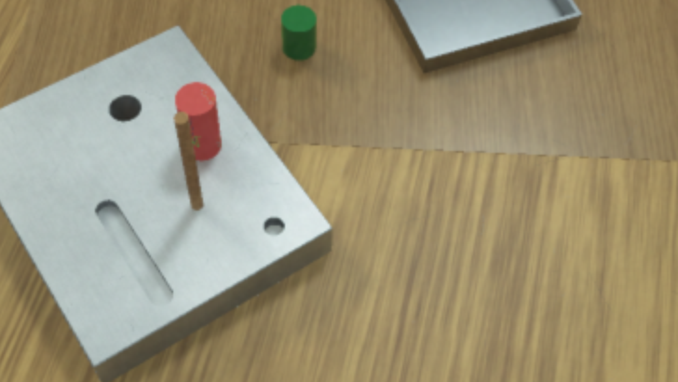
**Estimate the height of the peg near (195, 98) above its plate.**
About 35 mm

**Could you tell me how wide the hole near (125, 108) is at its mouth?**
About 15 mm

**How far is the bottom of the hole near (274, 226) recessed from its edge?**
About 7 mm

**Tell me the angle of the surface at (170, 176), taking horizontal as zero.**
About 0 degrees

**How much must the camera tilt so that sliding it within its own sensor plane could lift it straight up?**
About 59 degrees

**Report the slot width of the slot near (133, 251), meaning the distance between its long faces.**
About 10 mm

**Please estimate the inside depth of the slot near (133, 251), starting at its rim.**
About 5 mm

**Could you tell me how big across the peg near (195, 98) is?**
About 17 mm

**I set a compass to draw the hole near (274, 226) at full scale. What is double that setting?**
About 9 mm

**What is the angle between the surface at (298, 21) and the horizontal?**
About 2 degrees

